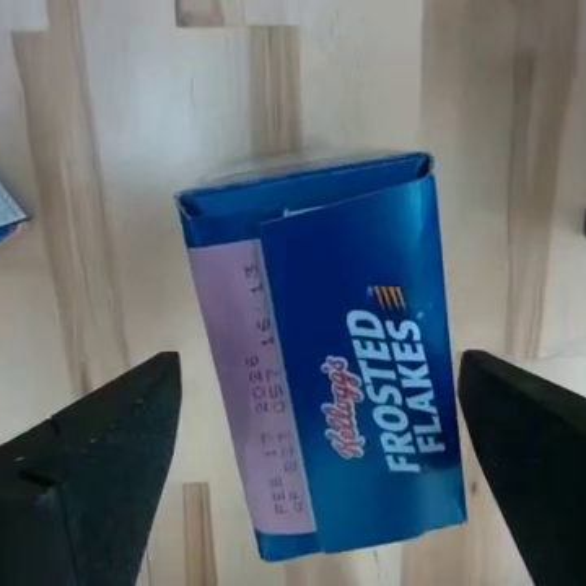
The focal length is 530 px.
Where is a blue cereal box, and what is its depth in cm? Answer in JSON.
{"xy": [313, 243], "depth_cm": 8.0}
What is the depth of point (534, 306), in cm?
21.9
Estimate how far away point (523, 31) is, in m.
0.190
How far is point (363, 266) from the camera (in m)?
0.081
